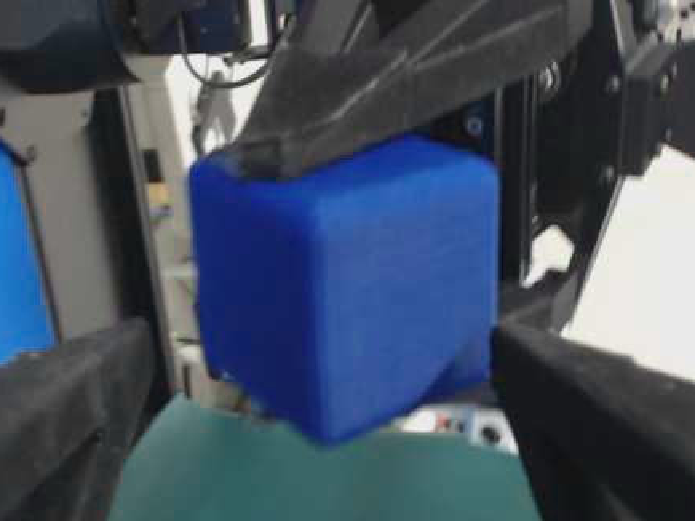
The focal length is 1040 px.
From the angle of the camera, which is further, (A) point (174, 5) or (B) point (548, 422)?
(A) point (174, 5)

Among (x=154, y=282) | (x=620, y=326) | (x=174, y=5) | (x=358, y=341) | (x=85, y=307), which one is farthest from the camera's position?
(x=620, y=326)

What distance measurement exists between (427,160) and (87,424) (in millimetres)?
69

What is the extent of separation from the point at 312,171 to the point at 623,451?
0.070 metres

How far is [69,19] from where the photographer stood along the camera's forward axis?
1.819 ft

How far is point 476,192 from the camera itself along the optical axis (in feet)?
0.538

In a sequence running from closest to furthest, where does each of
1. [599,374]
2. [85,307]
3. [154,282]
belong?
[599,374]
[85,307]
[154,282]

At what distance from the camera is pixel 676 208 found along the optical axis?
258.8cm

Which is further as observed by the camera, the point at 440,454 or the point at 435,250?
the point at 440,454

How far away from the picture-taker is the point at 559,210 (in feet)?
0.862

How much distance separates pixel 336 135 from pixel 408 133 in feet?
0.068

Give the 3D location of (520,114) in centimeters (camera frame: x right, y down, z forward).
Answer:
(3.8, -3.2, 22.8)

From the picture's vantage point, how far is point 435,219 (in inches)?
6.26

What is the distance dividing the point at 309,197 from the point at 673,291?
256.6cm

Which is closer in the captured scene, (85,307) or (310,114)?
(310,114)

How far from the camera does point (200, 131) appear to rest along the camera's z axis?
1.030 metres

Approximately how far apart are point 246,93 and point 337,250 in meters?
1.046

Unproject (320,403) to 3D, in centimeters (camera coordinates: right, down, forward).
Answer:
(-0.4, 2.1, 15.5)

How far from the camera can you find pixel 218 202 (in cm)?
16.3

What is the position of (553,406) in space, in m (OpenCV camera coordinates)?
(0.026, 0.018, 0.131)

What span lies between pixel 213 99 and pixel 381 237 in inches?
36.66

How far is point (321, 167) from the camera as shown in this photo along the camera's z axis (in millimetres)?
160

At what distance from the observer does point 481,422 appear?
0.249 meters
